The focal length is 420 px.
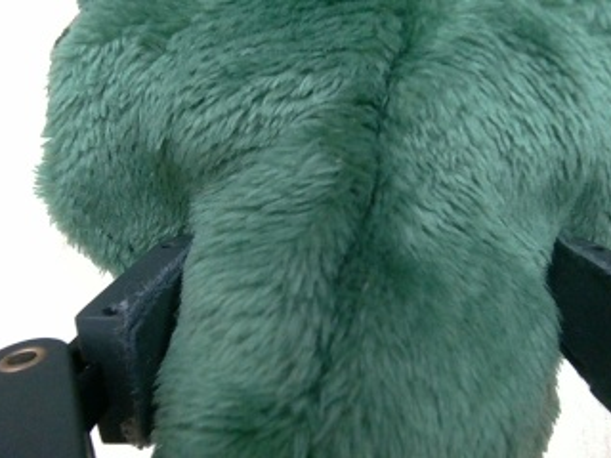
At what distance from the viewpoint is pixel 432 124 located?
0.257 feet

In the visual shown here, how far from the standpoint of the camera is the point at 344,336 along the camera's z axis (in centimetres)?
7.0

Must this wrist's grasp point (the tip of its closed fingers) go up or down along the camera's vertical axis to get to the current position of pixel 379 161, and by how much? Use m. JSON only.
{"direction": "up", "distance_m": 0.020}

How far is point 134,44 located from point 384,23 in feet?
0.173

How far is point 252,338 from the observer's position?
0.070m

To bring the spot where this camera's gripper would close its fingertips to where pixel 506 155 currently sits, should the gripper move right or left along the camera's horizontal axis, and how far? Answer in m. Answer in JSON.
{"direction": "right", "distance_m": 0.021}

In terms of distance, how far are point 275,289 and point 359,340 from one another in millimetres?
17

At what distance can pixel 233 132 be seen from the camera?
85 millimetres

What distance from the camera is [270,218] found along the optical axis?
7.7 cm

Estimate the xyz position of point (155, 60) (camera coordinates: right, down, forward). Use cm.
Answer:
(-3.1, -3.6, 9.0)

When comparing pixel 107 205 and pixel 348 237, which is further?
pixel 107 205

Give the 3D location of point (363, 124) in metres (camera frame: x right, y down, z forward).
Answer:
(0.011, -0.020, 0.080)

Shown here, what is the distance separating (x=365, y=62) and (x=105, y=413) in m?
0.080

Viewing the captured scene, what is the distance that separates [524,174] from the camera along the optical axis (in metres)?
0.080

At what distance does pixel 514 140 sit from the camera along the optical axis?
0.079 meters

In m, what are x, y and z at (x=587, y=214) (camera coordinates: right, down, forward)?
(0.063, -0.003, 0.087)

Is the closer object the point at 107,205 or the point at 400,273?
the point at 400,273

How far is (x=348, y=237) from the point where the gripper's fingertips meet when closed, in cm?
3.9

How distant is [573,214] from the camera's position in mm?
87

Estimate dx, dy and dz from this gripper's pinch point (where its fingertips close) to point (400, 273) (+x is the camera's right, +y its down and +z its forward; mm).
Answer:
(-2, 0, -40)

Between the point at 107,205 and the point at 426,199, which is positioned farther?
the point at 107,205

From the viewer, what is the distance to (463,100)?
79 mm

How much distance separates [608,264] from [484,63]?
0.152 feet
